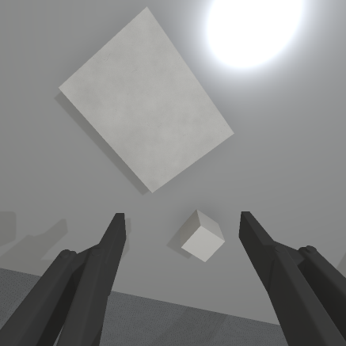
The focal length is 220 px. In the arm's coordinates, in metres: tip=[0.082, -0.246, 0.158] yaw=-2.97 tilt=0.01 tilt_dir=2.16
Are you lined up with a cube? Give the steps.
Cube: pixel (200, 236)
Spot straight below the gripper: (174, 154)
Gap right in the image ≈ 0.042 m
Gap up in the image ≈ -0.128 m
Image right, in the arm's axes = (cos(yaw), sin(yaw)) = (cos(-2.97), sin(-2.97)) = (-0.985, -0.171)
Image up, in the arm's axes = (-sin(yaw), cos(yaw)) = (0.171, -0.985)
Move = gap right × image right + gap up × image up = 0.042 × (-0.985, -0.171) + (-0.128) × (0.171, -0.985) = (-0.063, 0.119) m
Target = tip + move = (0.082, -0.246) + (-0.063, 0.119) = (0.019, -0.127) m
Length of the move = √((-0.063)² + 0.119²) = 0.135 m
Lined up (within 0.02 m)? 0.135 ≥ 0.02, so no
